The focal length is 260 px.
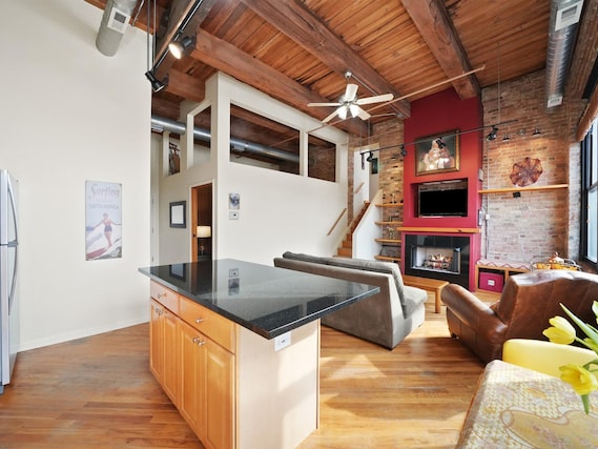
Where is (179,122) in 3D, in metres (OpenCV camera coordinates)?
(-2.42, -2.06, 5.19)

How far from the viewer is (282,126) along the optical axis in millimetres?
6554

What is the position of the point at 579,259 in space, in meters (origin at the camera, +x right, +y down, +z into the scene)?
(4.54, 0.56, 4.53)

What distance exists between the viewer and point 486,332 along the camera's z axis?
2410mm

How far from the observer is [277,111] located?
17.7 feet

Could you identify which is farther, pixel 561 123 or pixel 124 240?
pixel 561 123

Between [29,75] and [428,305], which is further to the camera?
[428,305]

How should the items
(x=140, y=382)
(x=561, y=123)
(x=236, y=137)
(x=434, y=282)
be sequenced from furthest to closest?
(x=236, y=137), (x=561, y=123), (x=434, y=282), (x=140, y=382)

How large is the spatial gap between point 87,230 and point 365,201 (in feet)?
21.5

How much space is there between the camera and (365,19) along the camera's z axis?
136 inches

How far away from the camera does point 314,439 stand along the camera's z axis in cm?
165

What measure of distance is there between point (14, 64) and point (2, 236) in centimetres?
201

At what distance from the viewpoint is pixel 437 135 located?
561 centimetres

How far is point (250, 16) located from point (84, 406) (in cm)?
436

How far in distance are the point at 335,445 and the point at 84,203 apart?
11.6ft

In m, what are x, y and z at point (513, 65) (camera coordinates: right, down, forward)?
(3.63, -2.70, 4.69)

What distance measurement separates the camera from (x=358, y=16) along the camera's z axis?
11.2 feet

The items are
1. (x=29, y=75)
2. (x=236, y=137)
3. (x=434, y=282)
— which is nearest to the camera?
(x=29, y=75)

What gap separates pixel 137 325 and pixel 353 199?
578 centimetres

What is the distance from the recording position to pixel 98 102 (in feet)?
10.3

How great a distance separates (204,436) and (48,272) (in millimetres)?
2726

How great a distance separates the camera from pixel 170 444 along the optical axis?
1.57m

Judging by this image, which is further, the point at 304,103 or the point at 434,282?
the point at 304,103
